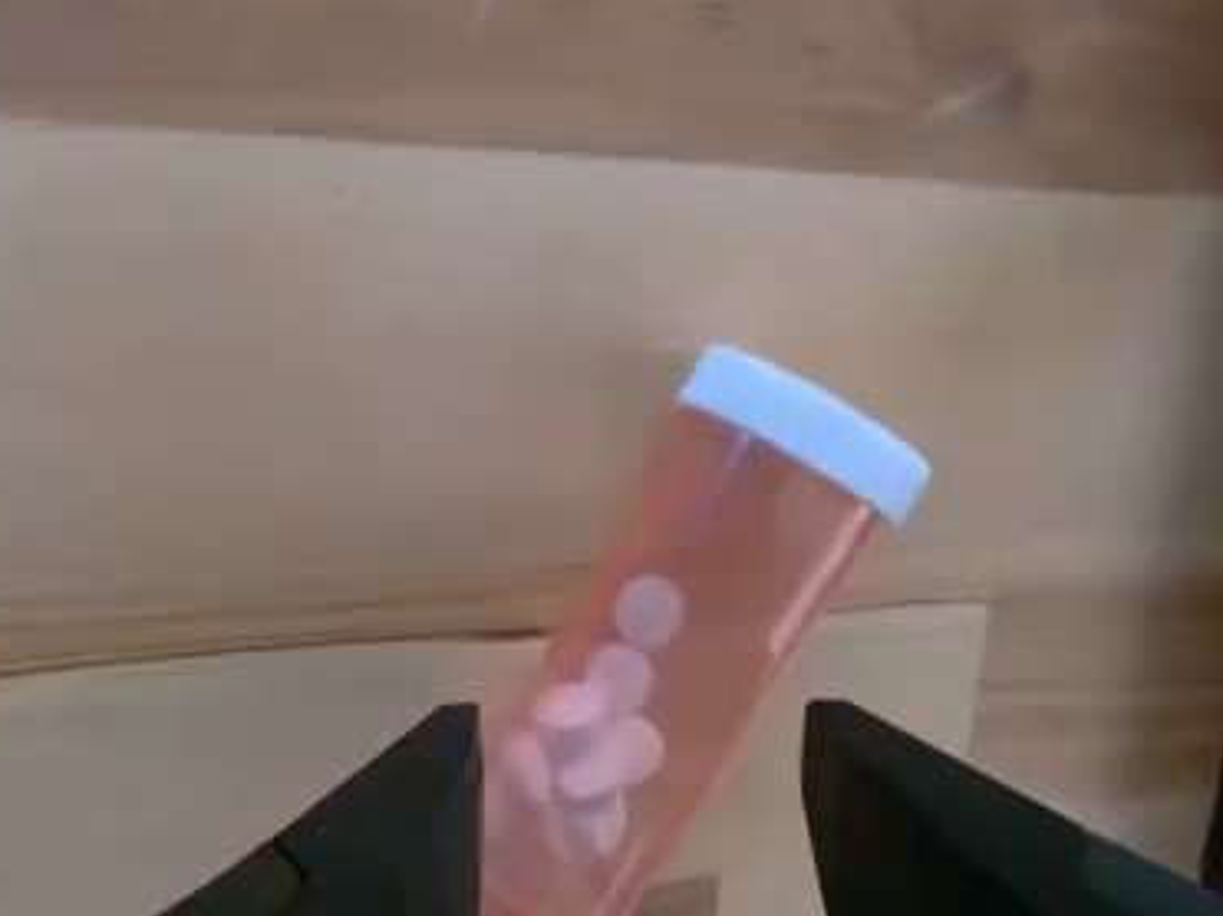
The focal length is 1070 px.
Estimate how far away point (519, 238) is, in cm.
11.3
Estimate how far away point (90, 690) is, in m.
0.109
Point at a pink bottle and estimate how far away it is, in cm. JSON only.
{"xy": [677, 680], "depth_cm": 12.2}
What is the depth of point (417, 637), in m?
0.120
